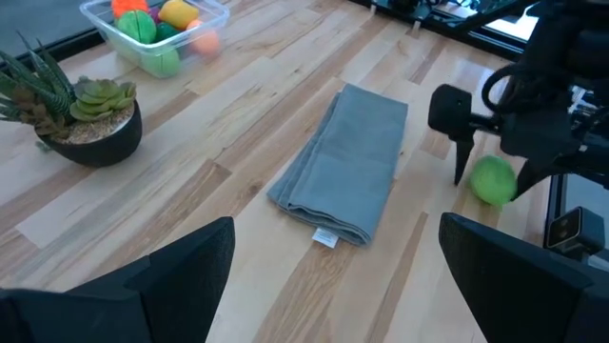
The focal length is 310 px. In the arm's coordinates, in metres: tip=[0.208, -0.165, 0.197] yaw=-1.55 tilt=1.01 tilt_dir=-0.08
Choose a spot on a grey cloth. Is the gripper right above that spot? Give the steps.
Grey cloth: pixel (330, 191)
Going straight down, the gripper lands at: (283, 339)
Error right in the picture ≈ 0.046 m
Error up in the picture ≈ 0.151 m
Picture right, in the arm's axes = (cos(yaw), sin(yaw)) = (cos(-1.55), sin(-1.55)) = (0.021, -1.000)
Picture up, in the arm's axes = (-sin(yaw), cos(yaw)) = (1.000, 0.021)
Move = error right × picture right + error up × picture up = 0.046 × (0.021, -1.000) + 0.151 × (1.000, 0.021) = (0.152, -0.043) m
New position = tip + move = (0.208, -0.165) + (0.152, -0.043) = (0.360, -0.208) m
Distance to move = √(0.152² + (-0.043)²) = 0.158 m
Lined up (within 0.02 m)? 0.158 ≥ 0.02, so no
